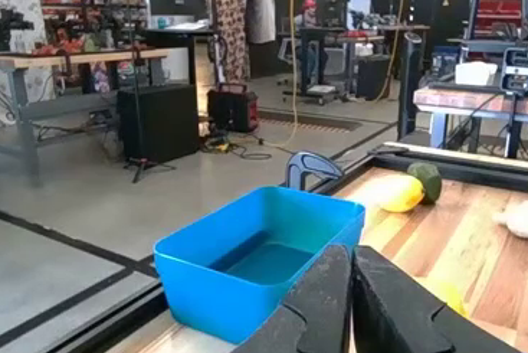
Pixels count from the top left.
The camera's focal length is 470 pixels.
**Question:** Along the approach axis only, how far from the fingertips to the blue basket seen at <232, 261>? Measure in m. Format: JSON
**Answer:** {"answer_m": 0.328}

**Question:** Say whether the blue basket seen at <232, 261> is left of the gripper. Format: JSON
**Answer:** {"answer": true}

